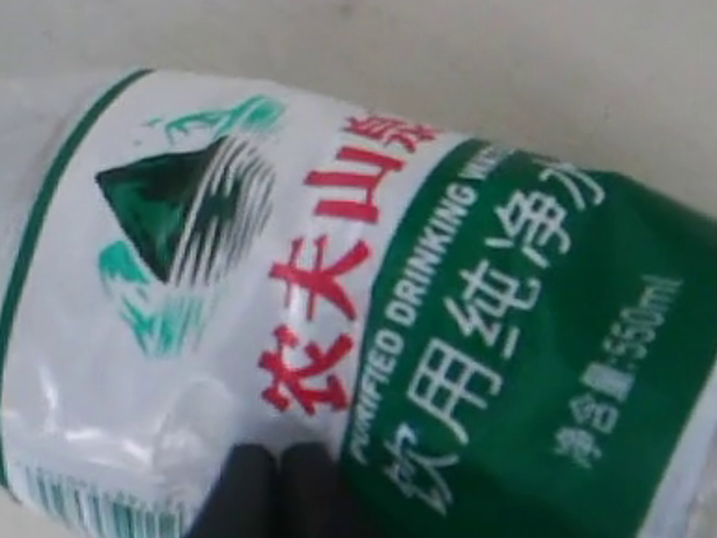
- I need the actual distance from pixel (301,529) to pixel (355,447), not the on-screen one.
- Roughly 0.017 m
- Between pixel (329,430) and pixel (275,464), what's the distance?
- Roughly 0.008 m
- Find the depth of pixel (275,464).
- Roughly 0.109 m
